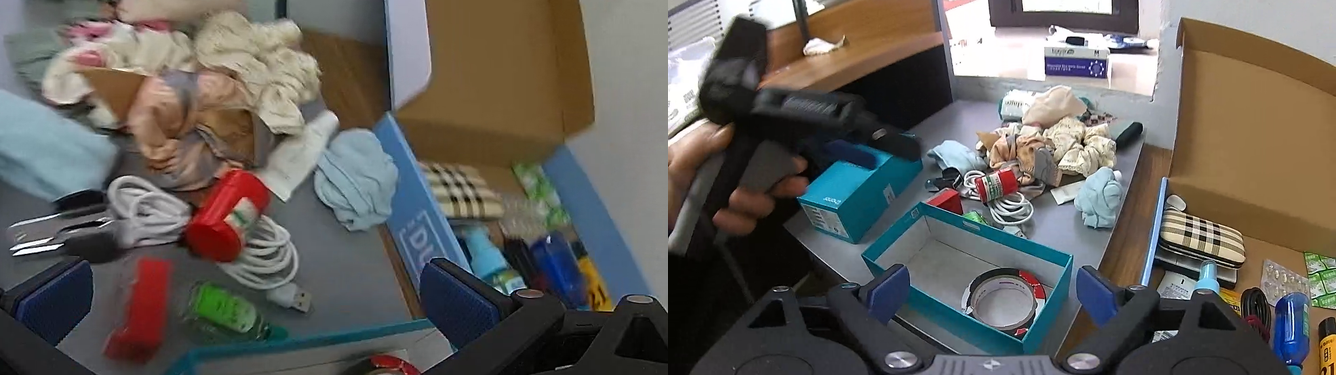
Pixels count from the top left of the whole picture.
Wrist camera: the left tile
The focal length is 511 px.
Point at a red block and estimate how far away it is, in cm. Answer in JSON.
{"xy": [142, 310], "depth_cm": 20.6}
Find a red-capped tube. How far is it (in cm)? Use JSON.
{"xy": [226, 214], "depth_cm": 24.0}
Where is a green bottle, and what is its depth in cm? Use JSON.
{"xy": [224, 305], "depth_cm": 24.3}
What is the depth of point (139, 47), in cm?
31.4
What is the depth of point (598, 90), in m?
0.716
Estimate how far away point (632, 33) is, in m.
0.655
